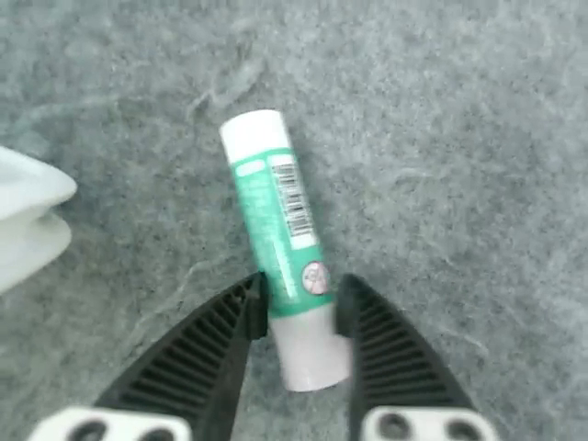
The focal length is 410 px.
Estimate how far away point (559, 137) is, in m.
0.15
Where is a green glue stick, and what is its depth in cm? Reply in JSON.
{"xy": [275, 230], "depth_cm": 12.3}
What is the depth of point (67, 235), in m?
0.13
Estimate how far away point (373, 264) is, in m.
0.14
